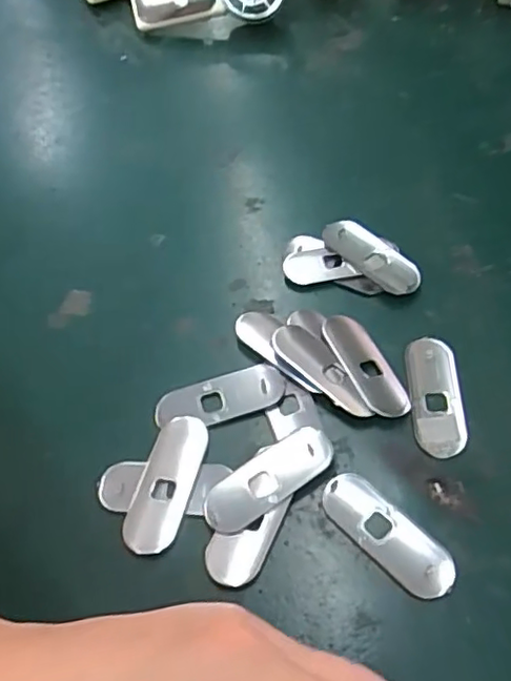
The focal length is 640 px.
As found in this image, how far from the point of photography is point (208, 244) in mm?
301

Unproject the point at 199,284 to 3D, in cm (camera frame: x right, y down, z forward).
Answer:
(-2.5, -2.5, 28.9)

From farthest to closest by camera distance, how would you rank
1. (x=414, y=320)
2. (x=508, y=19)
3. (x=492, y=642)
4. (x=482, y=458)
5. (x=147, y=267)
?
(x=508, y=19), (x=147, y=267), (x=414, y=320), (x=482, y=458), (x=492, y=642)

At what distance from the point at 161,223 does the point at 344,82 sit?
0.14 meters

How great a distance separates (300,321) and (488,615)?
12.5 cm

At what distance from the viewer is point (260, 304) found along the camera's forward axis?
0.916 ft

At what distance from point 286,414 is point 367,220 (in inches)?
4.05

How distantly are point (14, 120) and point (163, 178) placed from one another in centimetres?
10.4

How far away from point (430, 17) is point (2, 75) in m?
0.27

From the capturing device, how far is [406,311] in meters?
0.27

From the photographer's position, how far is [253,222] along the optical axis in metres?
0.31

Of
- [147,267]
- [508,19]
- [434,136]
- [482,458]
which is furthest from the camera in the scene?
[508,19]

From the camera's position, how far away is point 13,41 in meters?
0.41

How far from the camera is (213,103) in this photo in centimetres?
35.9

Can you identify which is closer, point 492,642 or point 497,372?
point 492,642

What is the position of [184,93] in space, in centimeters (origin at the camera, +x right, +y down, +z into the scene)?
(-4.1, -14.3, 36.6)

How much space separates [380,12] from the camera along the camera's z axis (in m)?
0.40

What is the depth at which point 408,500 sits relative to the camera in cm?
22.7

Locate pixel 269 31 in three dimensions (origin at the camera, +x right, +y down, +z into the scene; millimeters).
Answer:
(9, -195, 396)

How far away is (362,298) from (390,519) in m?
0.10

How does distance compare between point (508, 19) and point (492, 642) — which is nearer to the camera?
point (492, 642)

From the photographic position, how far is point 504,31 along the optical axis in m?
0.38

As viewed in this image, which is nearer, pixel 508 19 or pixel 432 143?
pixel 432 143
